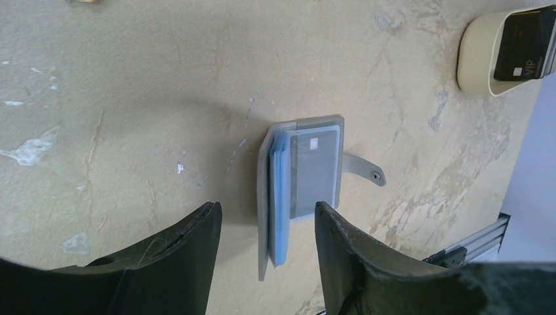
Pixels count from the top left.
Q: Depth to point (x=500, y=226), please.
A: approx. 66cm
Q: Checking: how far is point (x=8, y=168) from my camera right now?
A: approx. 16cm
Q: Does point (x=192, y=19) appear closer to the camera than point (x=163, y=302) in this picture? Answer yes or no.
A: no
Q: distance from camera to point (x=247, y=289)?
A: approx. 29cm
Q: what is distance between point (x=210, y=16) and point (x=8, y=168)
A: approx. 15cm
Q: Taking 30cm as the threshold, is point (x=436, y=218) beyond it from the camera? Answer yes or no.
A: yes
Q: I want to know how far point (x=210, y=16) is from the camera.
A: approx. 20cm
